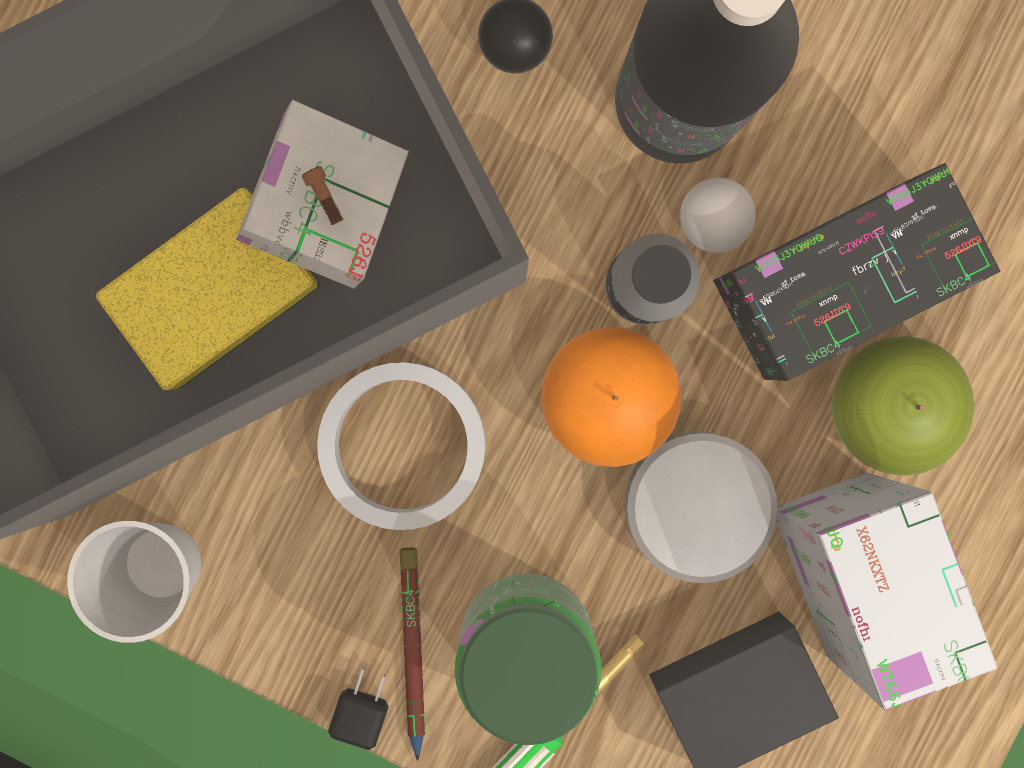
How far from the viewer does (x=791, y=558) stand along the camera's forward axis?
980 mm

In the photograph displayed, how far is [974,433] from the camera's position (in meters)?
0.985

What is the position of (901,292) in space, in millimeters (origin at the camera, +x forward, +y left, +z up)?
(898, -208, 49)

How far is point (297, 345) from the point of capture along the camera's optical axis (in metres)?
0.982

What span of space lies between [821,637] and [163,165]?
47.1cm

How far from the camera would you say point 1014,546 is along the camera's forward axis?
0.986m

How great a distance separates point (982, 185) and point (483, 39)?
0.303 metres

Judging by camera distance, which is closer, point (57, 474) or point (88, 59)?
point (88, 59)

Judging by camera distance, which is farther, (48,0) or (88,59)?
(48,0)

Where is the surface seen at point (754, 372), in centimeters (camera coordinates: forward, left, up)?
(98.5, -14.2, 0.7)

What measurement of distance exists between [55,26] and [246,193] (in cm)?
19.2

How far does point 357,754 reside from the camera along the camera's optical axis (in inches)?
64.95

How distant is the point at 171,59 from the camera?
3.027ft

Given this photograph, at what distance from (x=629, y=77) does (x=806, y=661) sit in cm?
33.4

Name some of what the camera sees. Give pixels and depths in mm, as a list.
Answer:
- plug [358,717]: 962 mm
- ball [717,215]: 941 mm

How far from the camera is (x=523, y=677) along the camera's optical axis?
2.829 feet

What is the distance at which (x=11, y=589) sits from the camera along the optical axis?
164.8 cm
